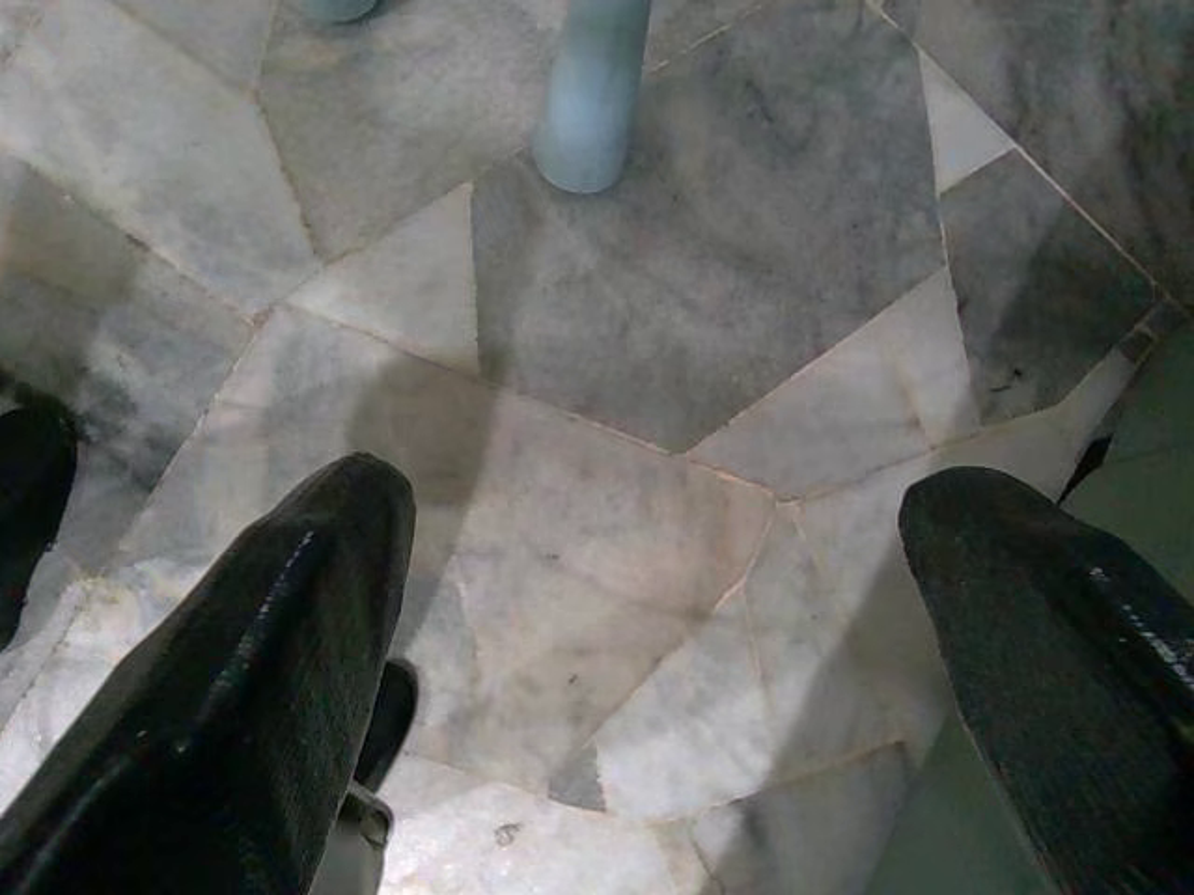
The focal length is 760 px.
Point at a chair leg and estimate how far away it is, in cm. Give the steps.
Location: (592, 94)
Opposite edges: (548, 85), (636, 101)
Size in pixels = √((636 - 548)² + (101 - 85)²) = 89 px
Physical size ≈ 6.9 cm
Depth = focal length × physical size / size in pixels = 760 × 6.9 / 89 = 58.9 cm
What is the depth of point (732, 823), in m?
0.659
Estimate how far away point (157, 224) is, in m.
0.617
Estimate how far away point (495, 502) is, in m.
0.641
